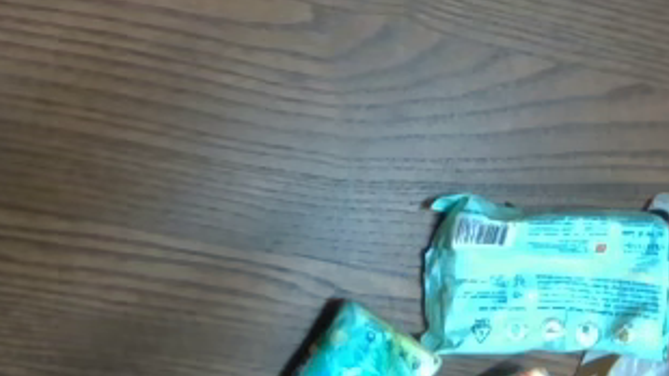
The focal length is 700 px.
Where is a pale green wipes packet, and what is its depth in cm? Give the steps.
Position in the image: (547, 282)
Edges: (545, 348), (550, 215)
Apparent size = √((550 − 545)² + (348 − 215)²) = 133 px
Actual size ≈ 6.4 cm
Depth = focal length × actual size / apparent size = 700 × 6.4 / 133 = 33.7 cm
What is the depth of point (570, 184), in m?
0.363
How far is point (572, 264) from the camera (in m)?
0.332
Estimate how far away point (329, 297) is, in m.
0.339
